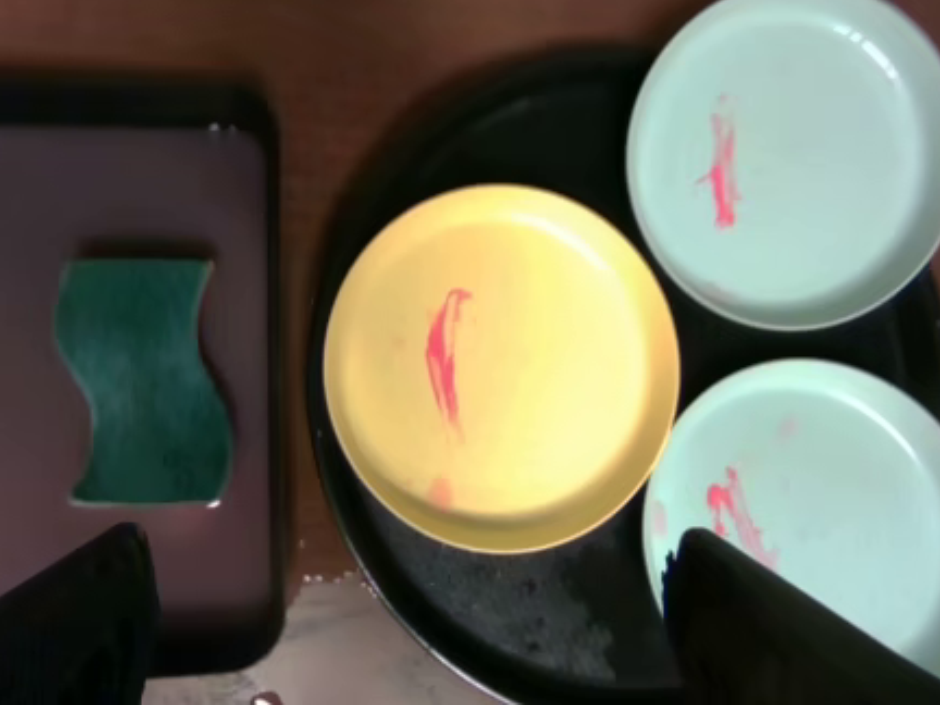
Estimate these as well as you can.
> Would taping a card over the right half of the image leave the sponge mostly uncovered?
yes
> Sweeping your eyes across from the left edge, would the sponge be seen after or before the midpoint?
before
